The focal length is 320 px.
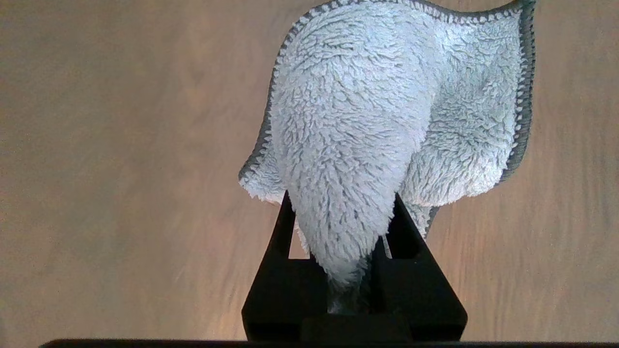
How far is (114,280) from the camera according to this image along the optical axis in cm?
24.4

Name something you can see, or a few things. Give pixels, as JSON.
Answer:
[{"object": "cloth", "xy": [386, 111]}]

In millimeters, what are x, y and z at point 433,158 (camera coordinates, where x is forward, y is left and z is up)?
(118, -46, 8)

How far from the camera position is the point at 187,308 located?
0.800 ft

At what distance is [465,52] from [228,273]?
211mm

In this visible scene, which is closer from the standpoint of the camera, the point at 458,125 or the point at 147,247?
the point at 458,125

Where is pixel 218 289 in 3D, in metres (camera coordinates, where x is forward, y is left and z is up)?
(0.244, 0.071, -0.087)

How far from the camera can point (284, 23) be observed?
0.705ft

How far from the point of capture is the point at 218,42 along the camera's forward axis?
0.703ft

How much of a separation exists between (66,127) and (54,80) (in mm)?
33

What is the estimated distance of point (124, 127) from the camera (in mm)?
225

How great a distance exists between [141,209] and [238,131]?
0.094m

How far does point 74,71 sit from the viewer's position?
0.712 feet

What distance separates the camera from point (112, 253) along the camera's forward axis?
241 mm

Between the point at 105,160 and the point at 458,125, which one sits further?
the point at 105,160

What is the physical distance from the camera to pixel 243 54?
217mm
